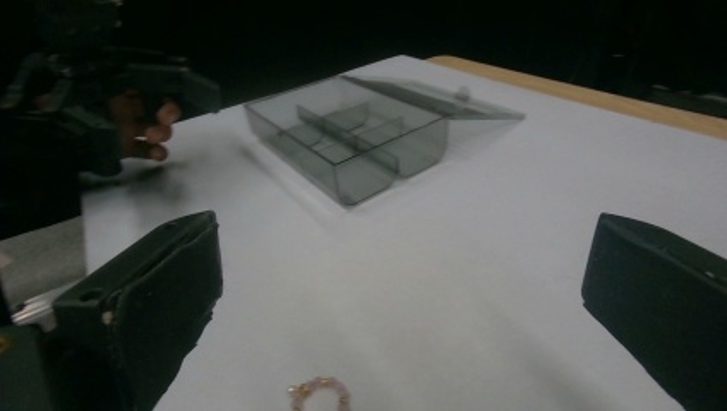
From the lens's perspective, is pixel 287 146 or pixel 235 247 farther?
pixel 287 146

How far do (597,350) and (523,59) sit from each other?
5.149 ft

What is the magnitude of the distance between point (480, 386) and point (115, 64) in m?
0.343

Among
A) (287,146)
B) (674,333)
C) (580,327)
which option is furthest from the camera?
(287,146)

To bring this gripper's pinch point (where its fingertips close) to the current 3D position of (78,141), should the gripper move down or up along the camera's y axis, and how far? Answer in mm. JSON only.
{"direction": "up", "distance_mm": 48}

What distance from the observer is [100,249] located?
29.5cm

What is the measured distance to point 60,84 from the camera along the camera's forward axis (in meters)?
0.264

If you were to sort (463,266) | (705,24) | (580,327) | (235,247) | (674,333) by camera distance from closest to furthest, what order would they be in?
(674,333), (580,327), (463,266), (235,247), (705,24)

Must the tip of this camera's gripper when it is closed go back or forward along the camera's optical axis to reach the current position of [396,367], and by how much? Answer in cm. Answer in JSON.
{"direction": "forward", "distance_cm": 8.1}

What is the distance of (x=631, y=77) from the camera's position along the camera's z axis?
138.8 centimetres

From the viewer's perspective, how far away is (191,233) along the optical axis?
78 mm

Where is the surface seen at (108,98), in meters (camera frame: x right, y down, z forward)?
(-0.212, -0.089, 0.309)

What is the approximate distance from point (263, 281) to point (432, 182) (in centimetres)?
16.5

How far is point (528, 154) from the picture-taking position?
1.140 ft

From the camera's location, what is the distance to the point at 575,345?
193 mm

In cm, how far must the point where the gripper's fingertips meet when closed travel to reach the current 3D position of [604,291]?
5.6

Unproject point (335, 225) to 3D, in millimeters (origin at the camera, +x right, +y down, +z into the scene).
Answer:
(-22, 16, 292)

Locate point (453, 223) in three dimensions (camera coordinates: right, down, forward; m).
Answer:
(0.068, 0.014, 0.280)

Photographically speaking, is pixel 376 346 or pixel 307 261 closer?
pixel 376 346

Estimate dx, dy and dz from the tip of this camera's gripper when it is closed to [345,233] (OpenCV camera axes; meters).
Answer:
(-0.022, 0.015, 0.171)

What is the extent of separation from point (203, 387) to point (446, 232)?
18.2 cm

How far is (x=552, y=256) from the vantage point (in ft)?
0.802

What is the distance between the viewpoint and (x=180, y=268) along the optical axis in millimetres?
71

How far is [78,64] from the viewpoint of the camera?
0.278m

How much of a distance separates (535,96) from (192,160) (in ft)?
1.334

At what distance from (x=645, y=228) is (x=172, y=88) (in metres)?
0.341

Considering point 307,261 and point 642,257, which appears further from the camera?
point 307,261
